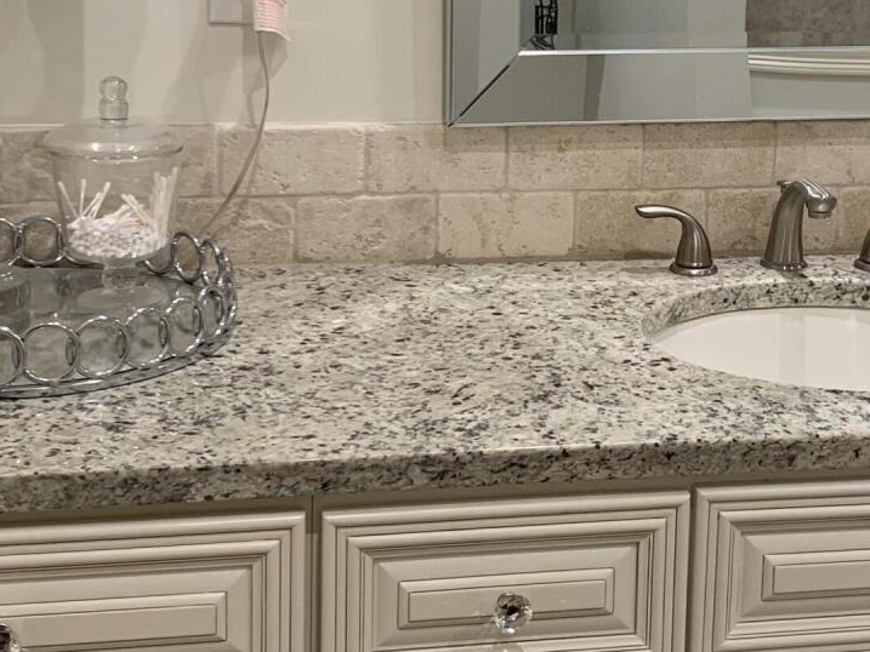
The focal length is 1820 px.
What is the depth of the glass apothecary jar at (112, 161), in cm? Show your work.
Opposite edges: (110, 77), (110, 267)
Actual span ≈ 18.0 cm
Span in pixels = 267 - 77 = 190 px
Distance = focal length · actual span / span in pixels = 1820 · 18.0 / 190 = 172.4 cm
